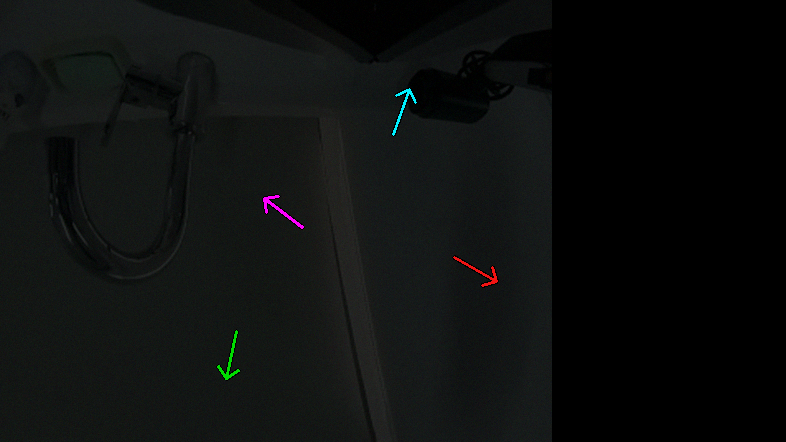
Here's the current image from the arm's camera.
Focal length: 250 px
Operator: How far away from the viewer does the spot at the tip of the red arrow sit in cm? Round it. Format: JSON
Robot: {"answer_cm": 35}
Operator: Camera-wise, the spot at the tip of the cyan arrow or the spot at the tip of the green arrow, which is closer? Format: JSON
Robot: {"answer": "spot at the tip of the cyan arrow"}
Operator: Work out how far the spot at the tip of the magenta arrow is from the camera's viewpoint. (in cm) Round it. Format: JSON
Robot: {"answer_cm": 48}
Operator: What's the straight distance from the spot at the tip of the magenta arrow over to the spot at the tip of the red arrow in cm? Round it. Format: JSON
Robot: {"answer_cm": 48}
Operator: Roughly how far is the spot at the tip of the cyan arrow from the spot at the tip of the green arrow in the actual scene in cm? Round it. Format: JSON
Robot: {"answer_cm": 55}
